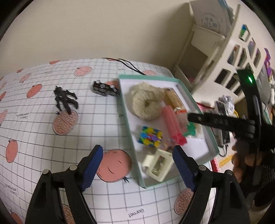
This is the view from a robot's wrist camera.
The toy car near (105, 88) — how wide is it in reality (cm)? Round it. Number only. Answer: 3
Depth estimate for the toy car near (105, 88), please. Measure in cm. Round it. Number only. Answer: 25
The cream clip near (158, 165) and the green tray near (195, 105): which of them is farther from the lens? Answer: green tray
